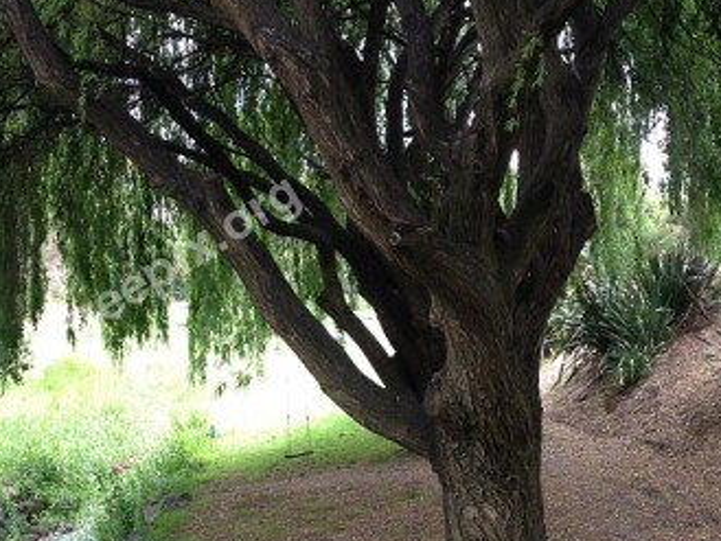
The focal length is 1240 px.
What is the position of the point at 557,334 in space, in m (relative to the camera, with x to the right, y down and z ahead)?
(2.65, 0.88, 17.17)

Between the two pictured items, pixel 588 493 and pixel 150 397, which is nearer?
pixel 588 493

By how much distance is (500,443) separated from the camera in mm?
6365

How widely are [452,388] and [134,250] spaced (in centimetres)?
363

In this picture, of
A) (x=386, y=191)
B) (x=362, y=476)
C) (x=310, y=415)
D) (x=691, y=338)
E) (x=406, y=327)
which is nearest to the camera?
(x=386, y=191)

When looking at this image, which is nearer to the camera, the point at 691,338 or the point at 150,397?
the point at 691,338

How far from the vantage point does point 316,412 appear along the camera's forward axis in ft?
59.7

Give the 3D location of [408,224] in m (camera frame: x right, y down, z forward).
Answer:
(0.21, -0.20, 5.60)

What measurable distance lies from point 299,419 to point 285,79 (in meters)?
12.4

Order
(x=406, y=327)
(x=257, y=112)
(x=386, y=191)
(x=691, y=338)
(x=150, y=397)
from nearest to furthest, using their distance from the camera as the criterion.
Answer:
1. (x=386, y=191)
2. (x=406, y=327)
3. (x=257, y=112)
4. (x=691, y=338)
5. (x=150, y=397)

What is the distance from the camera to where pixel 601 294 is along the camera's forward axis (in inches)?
636

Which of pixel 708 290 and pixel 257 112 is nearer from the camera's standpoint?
pixel 257 112

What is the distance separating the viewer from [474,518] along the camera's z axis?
257 inches

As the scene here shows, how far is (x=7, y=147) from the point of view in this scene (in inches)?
311

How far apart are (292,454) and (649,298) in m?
4.69

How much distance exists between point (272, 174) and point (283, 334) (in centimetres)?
158

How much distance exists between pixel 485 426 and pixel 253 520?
199 inches

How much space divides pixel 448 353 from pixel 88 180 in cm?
359

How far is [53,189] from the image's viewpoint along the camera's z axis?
28.8 feet

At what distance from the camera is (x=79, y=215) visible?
887 cm

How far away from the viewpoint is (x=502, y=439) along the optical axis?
6359 mm

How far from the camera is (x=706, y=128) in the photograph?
8.17 meters

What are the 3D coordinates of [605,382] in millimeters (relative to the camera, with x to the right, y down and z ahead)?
(2954, 1371, 15387)
